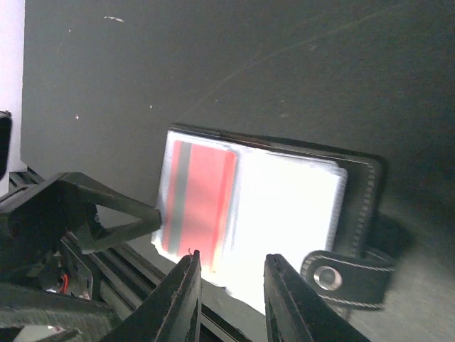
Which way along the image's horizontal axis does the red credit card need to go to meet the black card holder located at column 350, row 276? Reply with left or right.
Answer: right
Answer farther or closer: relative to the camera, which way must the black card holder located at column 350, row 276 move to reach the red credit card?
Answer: farther
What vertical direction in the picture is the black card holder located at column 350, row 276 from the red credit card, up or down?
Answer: down
